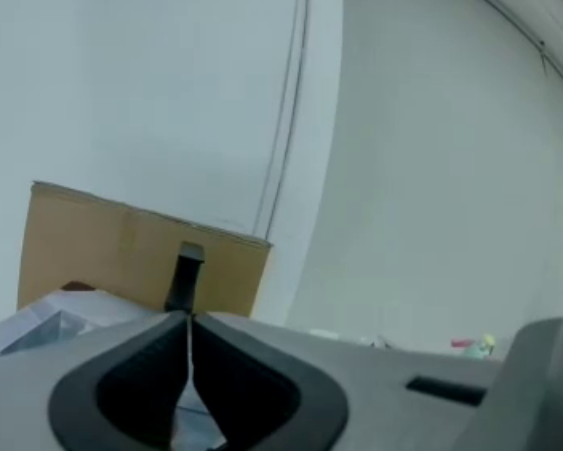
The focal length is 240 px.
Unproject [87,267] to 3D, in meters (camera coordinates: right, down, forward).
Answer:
(-0.439, 0.115, 0.437)

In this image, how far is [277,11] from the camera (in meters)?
0.537

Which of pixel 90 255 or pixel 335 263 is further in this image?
pixel 335 263

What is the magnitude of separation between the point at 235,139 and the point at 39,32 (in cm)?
72.2

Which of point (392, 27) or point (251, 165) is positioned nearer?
point (251, 165)

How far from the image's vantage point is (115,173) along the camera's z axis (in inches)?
18.11

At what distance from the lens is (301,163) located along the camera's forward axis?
21.80 inches

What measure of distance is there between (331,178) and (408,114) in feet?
1.382

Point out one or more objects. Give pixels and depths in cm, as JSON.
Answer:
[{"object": "cardboard panel", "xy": [136, 258], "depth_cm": 46.6}]

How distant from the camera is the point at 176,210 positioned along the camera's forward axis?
0.510 metres

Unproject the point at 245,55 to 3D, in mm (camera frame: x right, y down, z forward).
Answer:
(-63, -428, 524)

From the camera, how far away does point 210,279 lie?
20.15 inches

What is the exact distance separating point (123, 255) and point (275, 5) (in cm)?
78.2

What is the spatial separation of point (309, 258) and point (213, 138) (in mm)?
487

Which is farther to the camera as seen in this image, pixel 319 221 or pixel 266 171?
pixel 319 221

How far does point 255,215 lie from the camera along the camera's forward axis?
56.1cm

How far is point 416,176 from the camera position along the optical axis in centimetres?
90.3

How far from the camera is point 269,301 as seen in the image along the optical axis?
0.565 m
